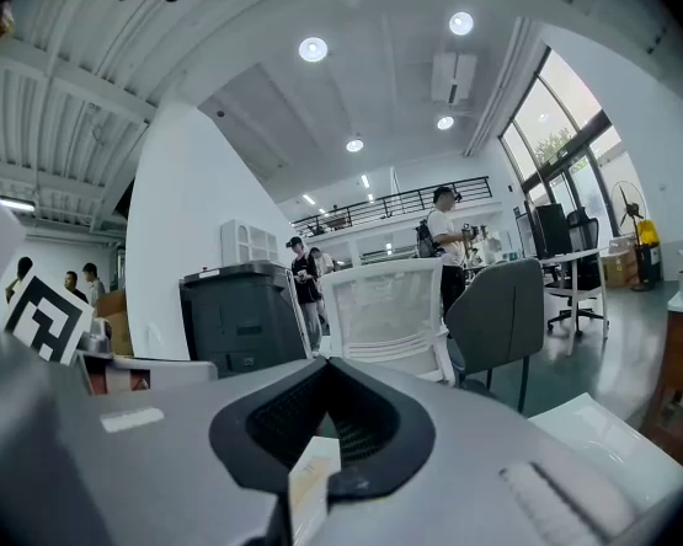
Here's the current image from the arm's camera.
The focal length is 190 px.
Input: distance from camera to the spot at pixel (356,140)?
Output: 183.3 in
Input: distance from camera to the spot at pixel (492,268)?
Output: 20.7 in
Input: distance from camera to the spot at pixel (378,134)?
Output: 180.5 in
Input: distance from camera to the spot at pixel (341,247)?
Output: 238.7 in
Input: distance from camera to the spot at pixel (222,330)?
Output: 31.1 in
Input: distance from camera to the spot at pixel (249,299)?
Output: 32.1 in
